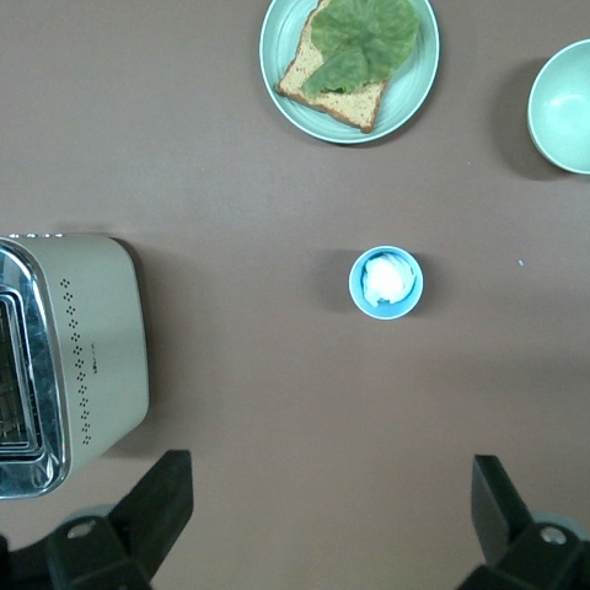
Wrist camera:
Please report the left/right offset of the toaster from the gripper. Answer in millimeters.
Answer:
left: 272 millimeters
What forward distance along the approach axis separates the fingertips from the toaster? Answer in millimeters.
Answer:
269 millimeters
